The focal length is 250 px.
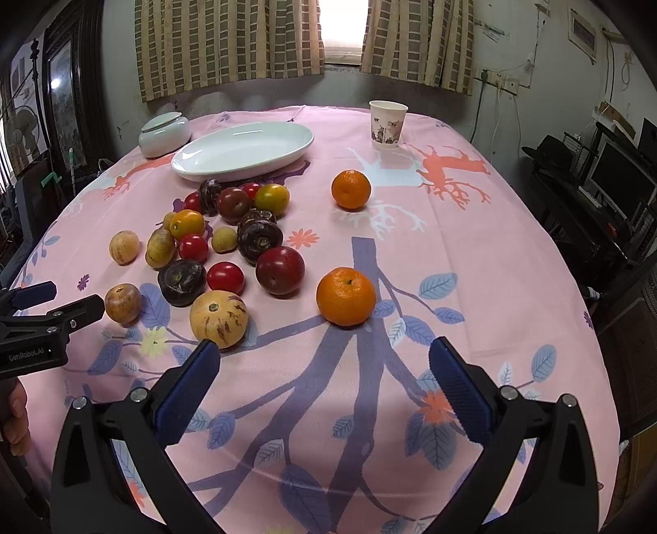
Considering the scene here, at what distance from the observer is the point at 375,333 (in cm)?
18.7

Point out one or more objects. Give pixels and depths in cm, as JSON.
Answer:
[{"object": "pale yellow striped fruit", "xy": [219, 313], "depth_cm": 16.3}, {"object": "bright orange mandarin", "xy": [346, 296], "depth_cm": 17.4}]

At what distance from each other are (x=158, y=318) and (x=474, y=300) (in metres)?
0.287

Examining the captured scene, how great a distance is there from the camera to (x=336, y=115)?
1.814ft

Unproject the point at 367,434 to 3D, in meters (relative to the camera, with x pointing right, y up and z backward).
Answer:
(0.027, -0.106, -0.135)

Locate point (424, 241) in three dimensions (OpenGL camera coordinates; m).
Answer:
(0.104, 0.028, -0.252)

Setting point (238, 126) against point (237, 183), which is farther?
point (238, 126)

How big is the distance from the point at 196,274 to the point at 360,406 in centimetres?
16.9

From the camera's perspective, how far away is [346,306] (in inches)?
6.84

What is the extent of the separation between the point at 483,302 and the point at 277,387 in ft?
0.618

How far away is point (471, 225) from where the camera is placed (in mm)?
265

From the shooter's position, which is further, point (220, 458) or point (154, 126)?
point (154, 126)

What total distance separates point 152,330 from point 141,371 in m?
0.041

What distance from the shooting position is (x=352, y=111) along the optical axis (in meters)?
0.574

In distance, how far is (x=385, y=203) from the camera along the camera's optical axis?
299mm

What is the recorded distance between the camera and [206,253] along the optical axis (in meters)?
0.234

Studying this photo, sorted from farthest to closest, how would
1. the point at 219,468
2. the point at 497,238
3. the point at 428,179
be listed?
the point at 428,179
the point at 497,238
the point at 219,468

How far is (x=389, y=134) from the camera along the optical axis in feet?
1.333
